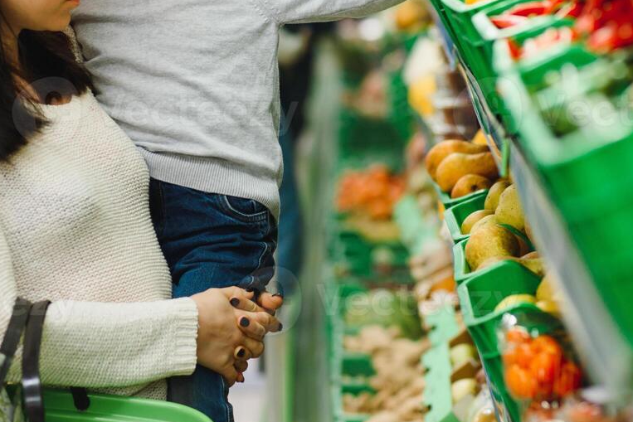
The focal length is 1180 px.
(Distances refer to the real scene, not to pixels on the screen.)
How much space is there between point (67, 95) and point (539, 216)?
979mm

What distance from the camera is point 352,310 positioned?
3.88 meters

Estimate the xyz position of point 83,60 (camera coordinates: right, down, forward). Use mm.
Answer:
(-416, -270, 2091)

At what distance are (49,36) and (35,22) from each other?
182 mm

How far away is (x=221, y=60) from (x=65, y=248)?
507 mm

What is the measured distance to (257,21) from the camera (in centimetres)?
209

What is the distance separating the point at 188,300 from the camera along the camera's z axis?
1.75 meters

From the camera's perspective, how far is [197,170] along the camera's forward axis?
2.06 metres

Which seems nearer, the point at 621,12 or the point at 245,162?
the point at 621,12

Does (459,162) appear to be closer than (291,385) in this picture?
Yes

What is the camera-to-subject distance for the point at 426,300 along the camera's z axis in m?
3.00

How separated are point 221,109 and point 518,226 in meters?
0.59

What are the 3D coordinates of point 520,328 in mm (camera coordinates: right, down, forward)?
(246, 142, 1430)

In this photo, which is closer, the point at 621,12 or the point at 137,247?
the point at 621,12

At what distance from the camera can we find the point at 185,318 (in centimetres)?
174

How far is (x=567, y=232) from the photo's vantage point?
0.95 meters

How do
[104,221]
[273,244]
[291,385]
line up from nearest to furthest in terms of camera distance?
[104,221], [273,244], [291,385]

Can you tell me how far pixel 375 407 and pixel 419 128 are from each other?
90 centimetres

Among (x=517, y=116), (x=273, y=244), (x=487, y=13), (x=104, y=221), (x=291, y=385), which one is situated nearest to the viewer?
(x=517, y=116)

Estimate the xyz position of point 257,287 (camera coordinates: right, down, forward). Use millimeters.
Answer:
(-100, 129, 2010)

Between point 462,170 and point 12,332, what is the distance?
100cm

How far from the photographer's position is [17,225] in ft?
5.54

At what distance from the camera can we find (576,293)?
95 centimetres
